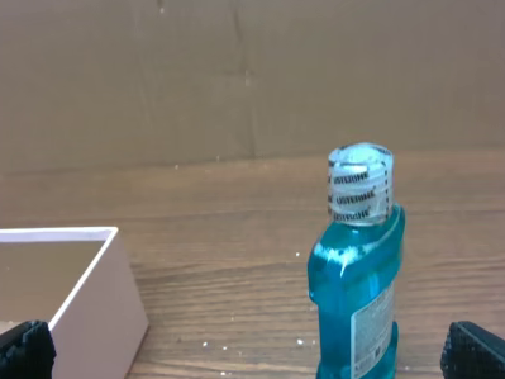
Query: Give the horizontal offset in the image from the fingertips to the teal mouthwash bottle at (353, 264). (Unit: centimetres) Tell me briefly.
Result: For the teal mouthwash bottle at (353, 264): 5.4 cm right.
